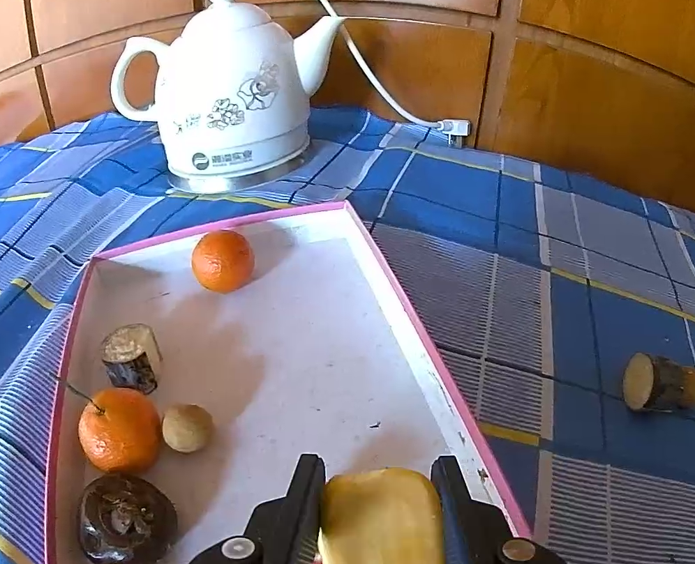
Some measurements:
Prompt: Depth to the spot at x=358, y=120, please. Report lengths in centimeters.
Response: 51.4 cm

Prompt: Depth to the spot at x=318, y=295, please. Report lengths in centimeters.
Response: 26.4 cm

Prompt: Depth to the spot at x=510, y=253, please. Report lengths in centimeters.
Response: 31.3 cm

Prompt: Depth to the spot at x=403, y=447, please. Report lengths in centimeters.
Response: 18.6 cm

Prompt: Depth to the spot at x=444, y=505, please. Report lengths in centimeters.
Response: 8.5 cm

